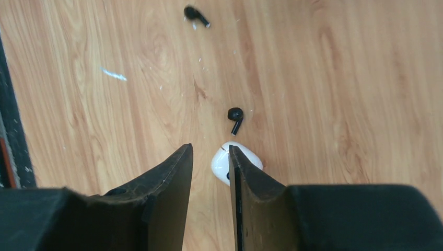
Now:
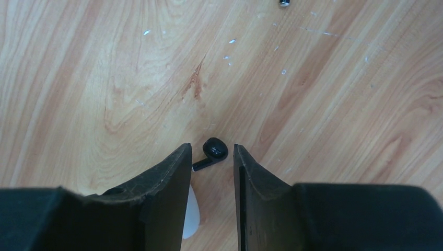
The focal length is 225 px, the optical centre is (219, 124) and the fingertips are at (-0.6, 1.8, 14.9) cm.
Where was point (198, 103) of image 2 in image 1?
[208, 99]
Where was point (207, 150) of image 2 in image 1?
[232, 118]
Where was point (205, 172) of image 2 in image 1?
[241, 131]
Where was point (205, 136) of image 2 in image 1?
[225, 112]
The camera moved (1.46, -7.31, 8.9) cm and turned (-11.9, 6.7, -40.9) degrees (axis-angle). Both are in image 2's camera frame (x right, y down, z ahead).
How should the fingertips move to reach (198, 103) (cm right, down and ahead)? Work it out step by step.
In image 1: (208, 99)
Lens distortion: small
Corrected for the turn = (208, 99) rotated by (11.9, -6.7, 40.9) degrees = (219, 43)
Parallax in y = 43 - 103 = -60 px
Pixels from centre = 43 - 124 = -81 px
Depth = (focal length * move down - pixels from centre * move ahead) / parallax = (225 * (-7.31) - (-81) * 8.9) / (-60) = (-1644.75 - (-720.9)) / (-60) = -923.85 / (-60) = 15.4 cm
Right of the camera = (x - centre x) * depth / focal length = (198 - 219) * 15.4 / 225 = -1.4 cm
Down from the camera = (y - centre y) * depth / focal length = (103 - 124) * 15.4 / 225 = -1.4 cm
Offset = (right, down, depth) - fingertips = (-1.4, -1.4, 15.4) - (-0.6, 1.8, 14.9) = (-0.8, -3.2, 0.5) cm
Between the fingers? no
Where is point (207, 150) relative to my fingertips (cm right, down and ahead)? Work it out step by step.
In image 1: (232, 118)
Lens distortion: small
Corrected for the turn = (232, 118) rotated by (11.9, -6.7, 40.9) degrees = (225, 75)
Parallax in y = 75 - 150 = -75 px
Pixels from centre = 75 - 124 = -49 px
Depth = (focal length * move down - pixels from centre * move ahead) / parallax = (225 * (-7.31) - (-49) * 8.9) / (-75) = (-1644.75 - (-436.1)) / (-75) = -1208.65 / (-75) = 16.1 cm
Right of the camera = (x - centre x) * depth / focal length = (207 - 219) * 16.1 / 225 = -0.9 cm
Down from the camera = (y - centre y) * depth / focal length = (150 - 124) * 16.1 / 225 = 1.9 cm
Offset = (right, down, depth) - fingertips = (-0.9, 1.9, 16.1) - (-0.6, 1.8, 14.9) = (-0.3, 0.1, 1.2) cm
Between the fingers? maybe
